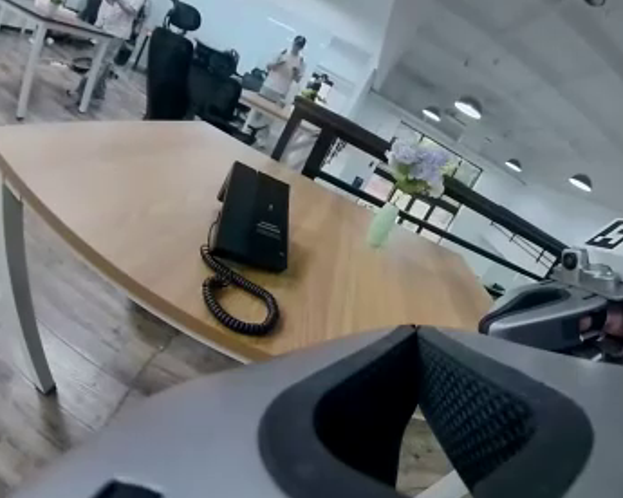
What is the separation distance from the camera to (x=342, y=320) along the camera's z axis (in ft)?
1.425

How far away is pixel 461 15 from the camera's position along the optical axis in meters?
2.635

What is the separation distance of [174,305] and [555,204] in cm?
720.5

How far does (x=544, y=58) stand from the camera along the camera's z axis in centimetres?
228.1

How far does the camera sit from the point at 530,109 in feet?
11.310

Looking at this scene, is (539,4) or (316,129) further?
(539,4)

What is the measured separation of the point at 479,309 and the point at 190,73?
1.958 meters

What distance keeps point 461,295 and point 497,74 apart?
479.7 centimetres

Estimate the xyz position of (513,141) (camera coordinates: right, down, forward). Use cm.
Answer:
(432.1, -231.1, 452.1)

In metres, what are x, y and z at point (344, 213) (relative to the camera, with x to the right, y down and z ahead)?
(0.098, -0.109, 0.860)

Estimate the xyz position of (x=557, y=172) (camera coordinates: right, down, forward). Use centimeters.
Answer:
(535.0, -157.1, 423.4)

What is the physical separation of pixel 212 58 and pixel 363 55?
4.250 meters

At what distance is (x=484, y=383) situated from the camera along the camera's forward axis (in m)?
0.062

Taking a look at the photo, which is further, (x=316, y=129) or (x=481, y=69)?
(x=481, y=69)

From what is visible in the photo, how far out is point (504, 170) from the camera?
4.997m

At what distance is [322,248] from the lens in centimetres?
61.5

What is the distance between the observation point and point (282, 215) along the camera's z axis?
50.9 centimetres

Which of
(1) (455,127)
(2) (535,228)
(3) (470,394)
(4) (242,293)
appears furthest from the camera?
(1) (455,127)

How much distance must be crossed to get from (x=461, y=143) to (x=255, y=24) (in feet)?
16.450

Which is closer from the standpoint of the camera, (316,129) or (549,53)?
(316,129)

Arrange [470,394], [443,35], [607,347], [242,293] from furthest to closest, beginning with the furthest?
[443,35] → [242,293] → [607,347] → [470,394]

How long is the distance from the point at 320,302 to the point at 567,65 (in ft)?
14.962

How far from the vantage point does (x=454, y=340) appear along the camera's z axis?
9.2 cm
